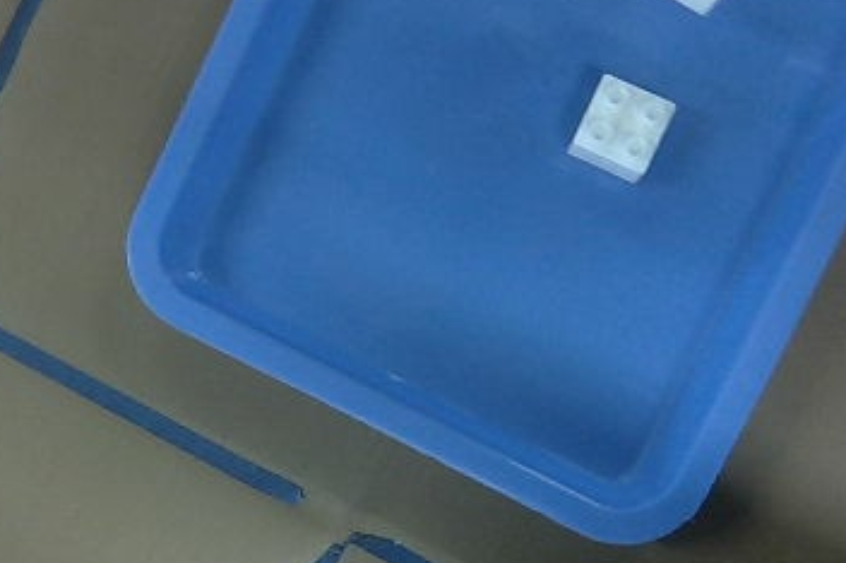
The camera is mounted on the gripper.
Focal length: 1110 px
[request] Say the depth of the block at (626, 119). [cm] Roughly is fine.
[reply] about 47 centimetres
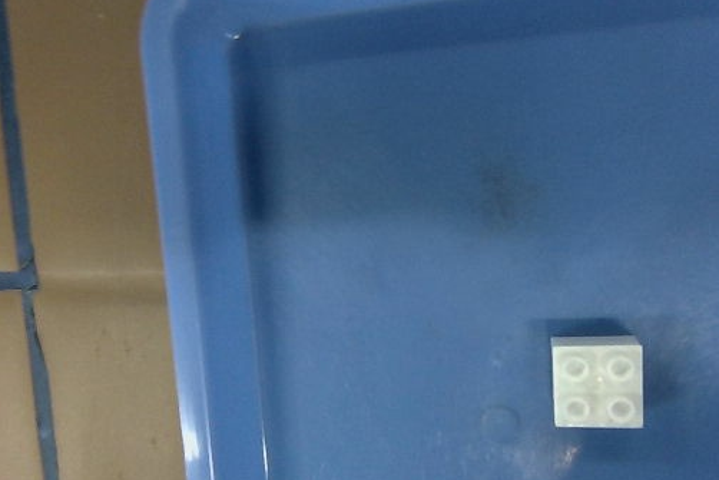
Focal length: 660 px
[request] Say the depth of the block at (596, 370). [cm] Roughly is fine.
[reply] about 25 centimetres
